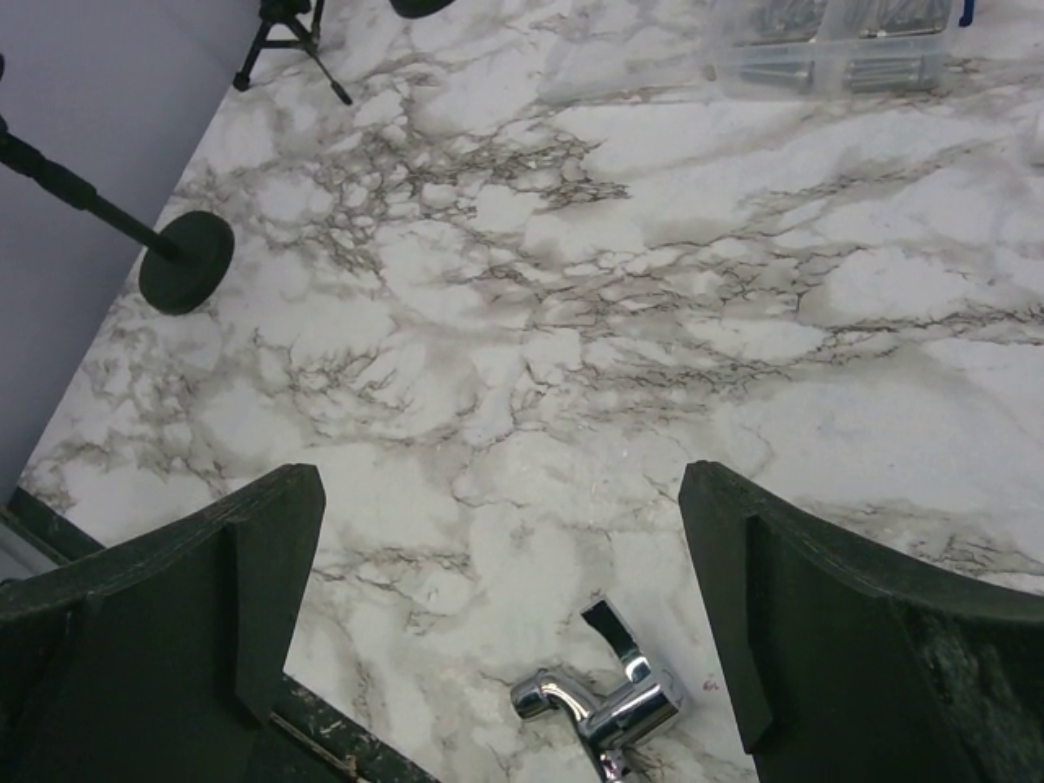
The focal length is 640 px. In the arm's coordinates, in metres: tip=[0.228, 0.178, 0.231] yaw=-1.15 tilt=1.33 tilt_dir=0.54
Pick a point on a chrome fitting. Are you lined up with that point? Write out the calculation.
Chrome fitting: at (607, 707)
Going straight down, the gripper lands at: (698, 594)
Error right in the image ≈ -0.045 m
Error up in the image ≈ -0.052 m
Image right, in the arm's axes = (cos(yaw), sin(yaw)) = (cos(-1.15), sin(-1.15)) = (0.408, -0.913)
Image up, in the arm's axes = (-sin(yaw), cos(yaw)) = (0.913, 0.408)
Move = error right × image right + error up × image up = -0.045 × (0.408, -0.913) + (-0.052) × (0.913, 0.408) = (-0.066, 0.020) m
Target = tip + move = (0.228, 0.178) + (-0.066, 0.020) = (0.162, 0.198) m
Distance to move = √((-0.066)² + 0.020²) = 0.069 m
Lined up (within 0.02 m)? 0.069 ≥ 0.02, so no
